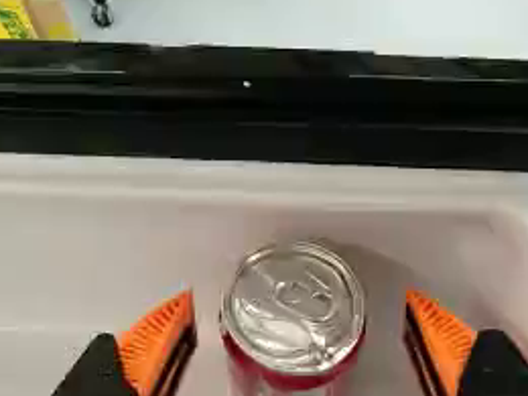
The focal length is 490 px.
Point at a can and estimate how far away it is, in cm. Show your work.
Location: (297, 301)
Opposite edges: (224, 341), (360, 341)
Size in the image = 360 - 224 = 136 px
True size ≈ 4.8 cm
Distance = focal length · true size / size in the image = 490 · 4.8 / 136 = 17.3 cm
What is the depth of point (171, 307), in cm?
17.6
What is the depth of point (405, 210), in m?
0.173
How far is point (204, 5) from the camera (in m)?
1.787
